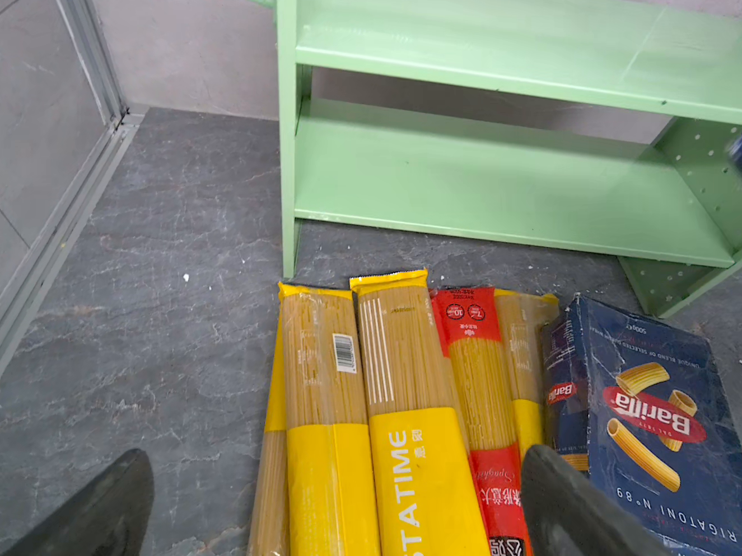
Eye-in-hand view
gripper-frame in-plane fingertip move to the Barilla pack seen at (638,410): 10.7 inches to the right, 6.8 inches down
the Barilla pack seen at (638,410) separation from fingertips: 14.6 inches
